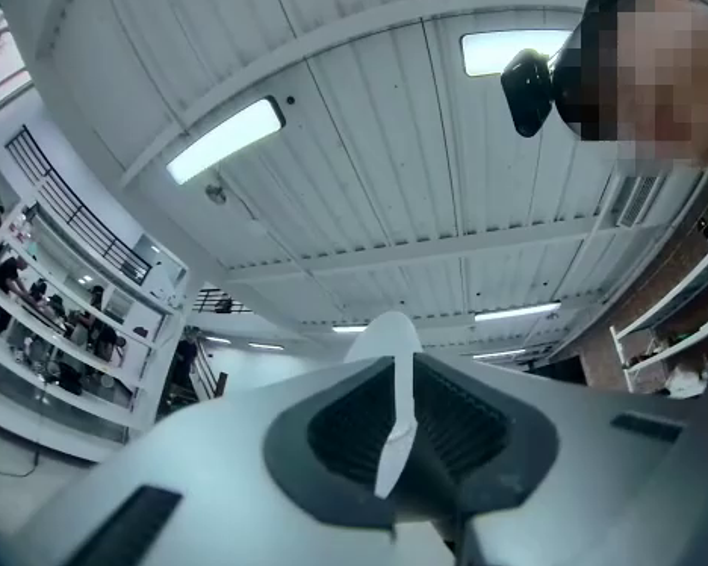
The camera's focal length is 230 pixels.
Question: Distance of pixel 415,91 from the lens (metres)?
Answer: About 1.092 m.

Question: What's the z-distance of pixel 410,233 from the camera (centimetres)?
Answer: 227.1 cm or so.

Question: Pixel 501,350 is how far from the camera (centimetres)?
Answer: It's about 508.3 cm away.

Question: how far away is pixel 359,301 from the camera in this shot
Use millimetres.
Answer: Pixel 359,301 sits about 3879 mm away.

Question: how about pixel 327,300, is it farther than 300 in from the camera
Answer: No.

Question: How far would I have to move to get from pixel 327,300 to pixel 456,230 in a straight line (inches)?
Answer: Looks like 99.0 in.

